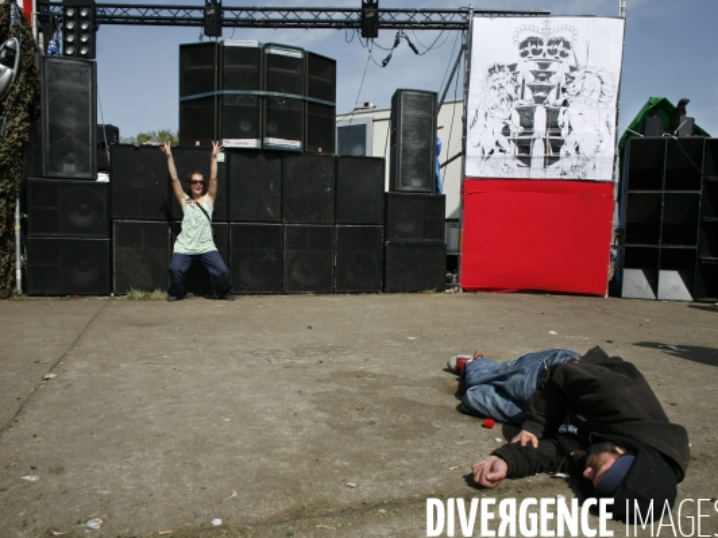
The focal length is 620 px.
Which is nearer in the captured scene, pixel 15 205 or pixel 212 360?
pixel 212 360

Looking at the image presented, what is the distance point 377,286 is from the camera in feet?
28.8

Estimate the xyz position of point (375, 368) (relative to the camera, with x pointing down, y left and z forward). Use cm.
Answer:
(70, -12, 433)

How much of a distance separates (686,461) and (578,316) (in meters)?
4.91

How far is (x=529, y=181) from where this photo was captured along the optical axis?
29.8 ft

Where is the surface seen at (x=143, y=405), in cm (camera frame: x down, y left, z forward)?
(75, 118, 342)

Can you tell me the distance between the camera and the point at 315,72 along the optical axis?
28.2ft

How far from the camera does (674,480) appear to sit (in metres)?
2.18

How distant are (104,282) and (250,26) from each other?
9.94 metres

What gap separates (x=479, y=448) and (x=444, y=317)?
3.79 m

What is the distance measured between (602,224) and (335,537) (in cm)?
800

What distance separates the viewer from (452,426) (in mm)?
3181

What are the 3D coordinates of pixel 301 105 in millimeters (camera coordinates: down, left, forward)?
(-2217, 777, 8443)

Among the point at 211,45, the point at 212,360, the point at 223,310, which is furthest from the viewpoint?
the point at 211,45

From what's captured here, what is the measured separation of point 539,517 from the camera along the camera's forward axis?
2286 millimetres

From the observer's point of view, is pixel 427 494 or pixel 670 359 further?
pixel 670 359

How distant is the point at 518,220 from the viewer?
9107 millimetres

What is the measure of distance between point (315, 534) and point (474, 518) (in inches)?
23.4

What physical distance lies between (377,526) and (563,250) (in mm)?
7558

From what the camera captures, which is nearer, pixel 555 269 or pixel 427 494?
pixel 427 494

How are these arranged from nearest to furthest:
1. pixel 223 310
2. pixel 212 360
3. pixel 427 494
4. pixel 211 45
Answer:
pixel 427 494 → pixel 212 360 → pixel 223 310 → pixel 211 45

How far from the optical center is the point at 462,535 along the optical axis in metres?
2.16

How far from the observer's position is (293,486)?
8.09 feet
